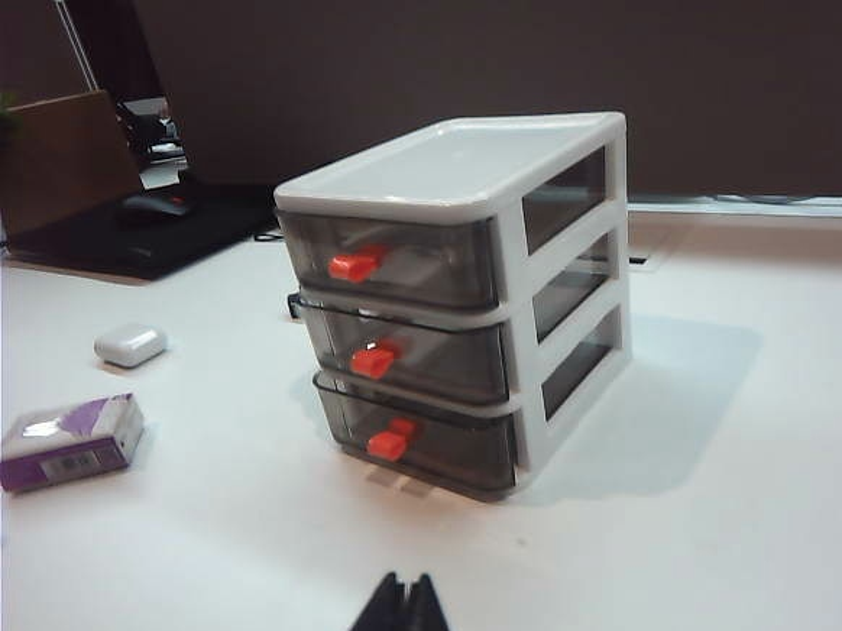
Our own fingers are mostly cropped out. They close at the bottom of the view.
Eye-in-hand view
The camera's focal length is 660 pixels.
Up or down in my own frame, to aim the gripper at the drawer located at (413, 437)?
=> Down.
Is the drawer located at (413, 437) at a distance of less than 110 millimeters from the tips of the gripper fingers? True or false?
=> False.
